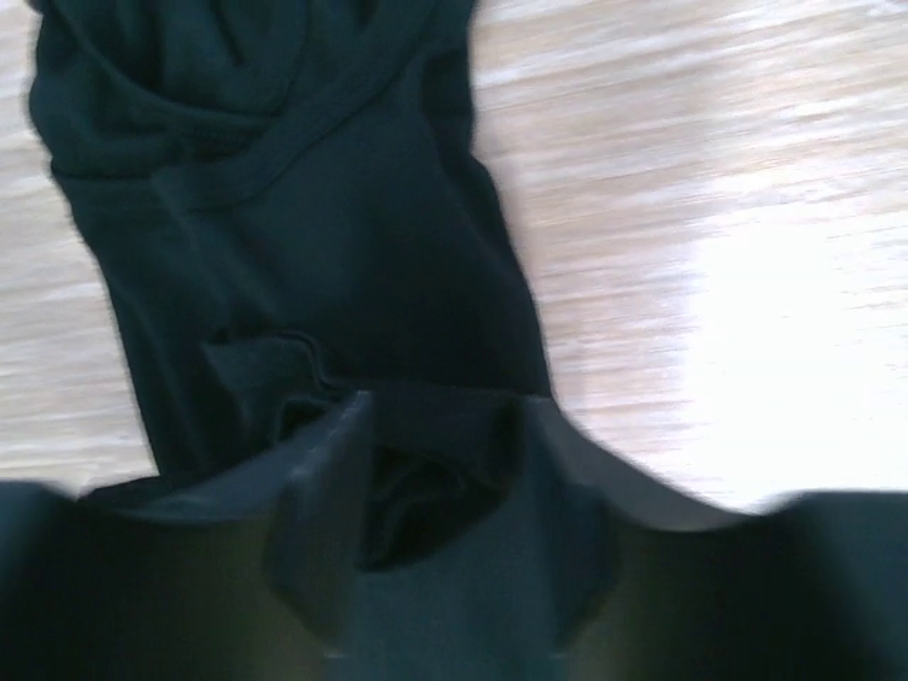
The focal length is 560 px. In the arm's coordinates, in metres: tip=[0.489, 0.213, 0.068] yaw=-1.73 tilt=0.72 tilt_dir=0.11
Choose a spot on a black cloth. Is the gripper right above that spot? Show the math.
Black cloth: at (270, 176)
Spot straight below the gripper: (472, 374)
Offset right in the image ≈ -0.067 m
Offset up in the image ≈ 0.064 m
Image right, in the arm's axes = (cos(yaw), sin(yaw)) = (cos(-1.73), sin(-1.73)) = (-0.159, -0.987)
Image up, in the arm's axes = (-sin(yaw), cos(yaw)) = (0.987, -0.159)
Move = offset right × image right + offset up × image up = -0.067 × (-0.159, -0.987) + 0.064 × (0.987, -0.159) = (0.074, 0.056) m
Goal = tip + move = (0.489, 0.213) + (0.074, 0.056) = (0.563, 0.269) m
Distance to move = √(0.074² + 0.056²) = 0.093 m
Lined up (within 0.02 m)? 0.093 ≥ 0.02, so no
